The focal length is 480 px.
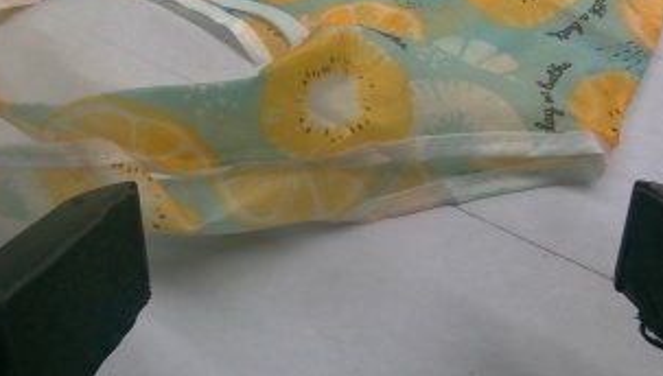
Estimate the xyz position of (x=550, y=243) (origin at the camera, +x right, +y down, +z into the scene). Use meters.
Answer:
(0.065, 0.017, 0.142)

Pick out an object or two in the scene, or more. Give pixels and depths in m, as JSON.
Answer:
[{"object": "fruit-print garment", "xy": [333, 103], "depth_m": 0.130}]

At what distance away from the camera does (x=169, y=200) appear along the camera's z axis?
12.7cm

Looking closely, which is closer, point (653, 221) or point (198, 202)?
point (653, 221)

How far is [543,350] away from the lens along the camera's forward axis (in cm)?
12.8

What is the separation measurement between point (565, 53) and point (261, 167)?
11.7cm

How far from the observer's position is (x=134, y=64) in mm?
206

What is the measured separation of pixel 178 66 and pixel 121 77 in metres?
0.025

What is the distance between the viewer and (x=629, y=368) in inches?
4.84

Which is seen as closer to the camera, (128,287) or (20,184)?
(128,287)

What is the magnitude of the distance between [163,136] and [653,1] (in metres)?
0.187

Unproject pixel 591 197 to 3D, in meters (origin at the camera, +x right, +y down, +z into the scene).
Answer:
(0.081, 0.003, 0.147)

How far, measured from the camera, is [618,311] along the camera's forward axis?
5.10 inches

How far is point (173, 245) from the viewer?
15.7 cm

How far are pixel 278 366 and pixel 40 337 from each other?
3.27 inches

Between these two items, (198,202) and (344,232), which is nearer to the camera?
(198,202)

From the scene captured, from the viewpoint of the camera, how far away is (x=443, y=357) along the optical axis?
0.130 m

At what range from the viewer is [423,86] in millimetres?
139
